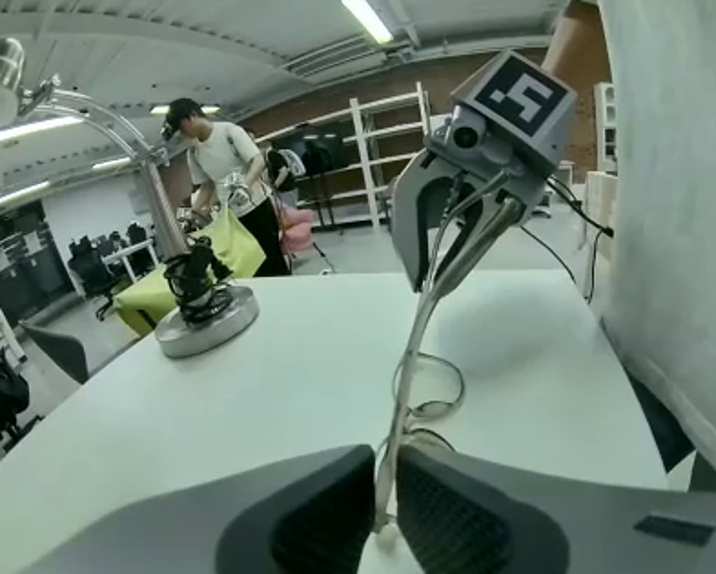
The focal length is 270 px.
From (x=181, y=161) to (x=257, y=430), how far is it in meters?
5.91

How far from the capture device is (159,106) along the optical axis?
127.13 inches

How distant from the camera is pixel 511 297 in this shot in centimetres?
28.1

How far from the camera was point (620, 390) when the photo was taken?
139 millimetres

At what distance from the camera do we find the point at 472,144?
18.1 cm

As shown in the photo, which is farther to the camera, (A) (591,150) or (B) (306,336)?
(A) (591,150)

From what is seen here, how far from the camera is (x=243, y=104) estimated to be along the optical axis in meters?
4.42

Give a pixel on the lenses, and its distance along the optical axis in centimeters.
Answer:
(429, 383), 20.1 centimeters

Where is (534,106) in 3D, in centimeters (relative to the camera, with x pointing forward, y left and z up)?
(15.5, -12.3, 13.2)

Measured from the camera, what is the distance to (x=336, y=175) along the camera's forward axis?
4494 mm

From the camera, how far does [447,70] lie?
3620 mm

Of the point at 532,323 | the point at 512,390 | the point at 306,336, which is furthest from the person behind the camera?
the point at 306,336

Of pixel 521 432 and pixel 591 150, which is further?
pixel 591 150

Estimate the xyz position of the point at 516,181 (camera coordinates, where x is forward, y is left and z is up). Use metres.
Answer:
(0.186, -0.120, 0.083)

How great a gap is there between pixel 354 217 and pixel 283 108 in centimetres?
243.1

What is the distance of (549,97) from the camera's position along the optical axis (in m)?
0.15

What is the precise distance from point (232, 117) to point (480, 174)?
6.07m

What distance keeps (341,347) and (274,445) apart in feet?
0.39
